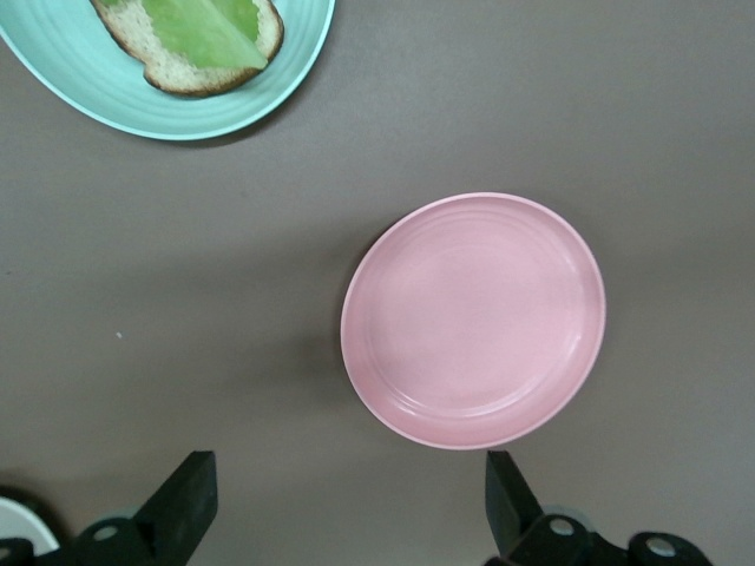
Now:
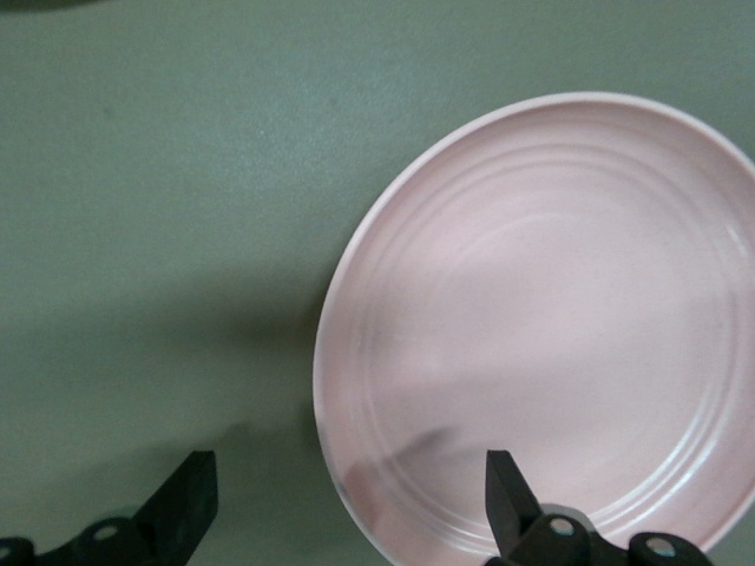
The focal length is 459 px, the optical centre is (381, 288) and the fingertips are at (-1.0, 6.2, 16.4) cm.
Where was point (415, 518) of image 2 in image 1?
[384, 393]
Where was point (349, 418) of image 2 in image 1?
[355, 336]
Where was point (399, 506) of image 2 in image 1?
[377, 385]
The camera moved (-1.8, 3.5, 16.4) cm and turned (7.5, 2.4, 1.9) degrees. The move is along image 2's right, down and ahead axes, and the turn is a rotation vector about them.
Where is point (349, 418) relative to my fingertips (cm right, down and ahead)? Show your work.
Same point in image 1: (355, 336)
Lens distortion: small, but the shift is too small to rely on once the turn is undone
Depth by eye ≈ 16.3 cm
Right of the camera = (x − centre x) × depth / focal length = (349 − 381) × 16.3 / 459 = -1.1 cm
Down from the camera = (y − centre y) × depth / focal length = (418 − 288) × 16.3 / 459 = 4.6 cm
From the fingertips = (right, down, depth) − fingertips = (-1.1, 4.6, 16.3) − (-1.0, 6.2, 16.4) = (-0.1, -1.6, -0.1) cm
Between the fingers? maybe
